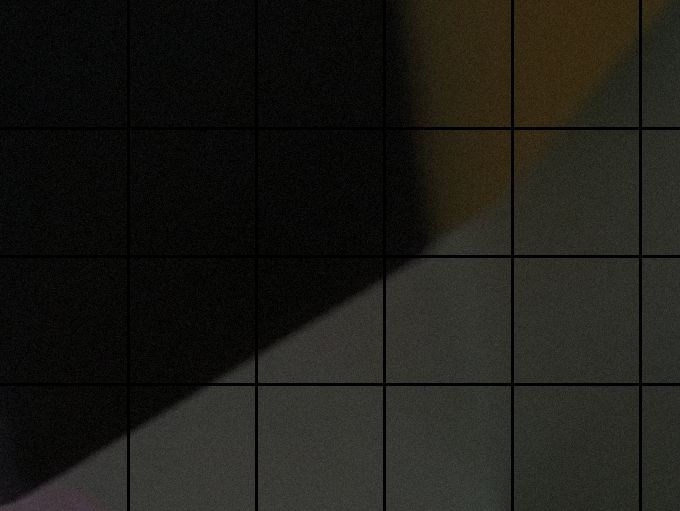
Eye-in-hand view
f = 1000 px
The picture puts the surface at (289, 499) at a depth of 6in.
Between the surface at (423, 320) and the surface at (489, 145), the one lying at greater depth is the surface at (423, 320).
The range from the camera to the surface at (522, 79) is 3in.
